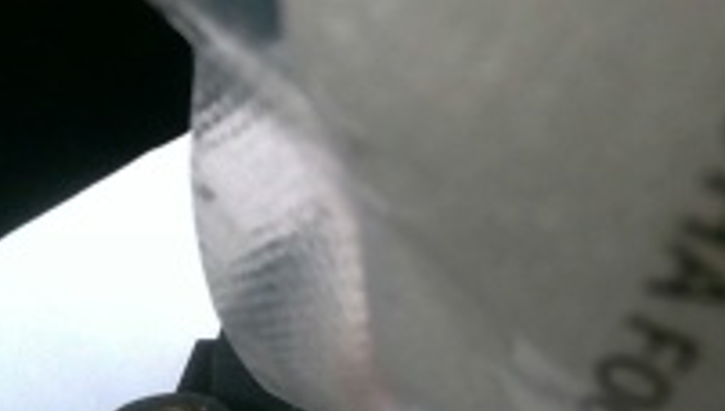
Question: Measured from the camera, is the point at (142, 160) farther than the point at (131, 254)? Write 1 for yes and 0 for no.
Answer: 1

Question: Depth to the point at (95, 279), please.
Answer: 336mm

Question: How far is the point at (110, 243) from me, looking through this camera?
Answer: 352mm

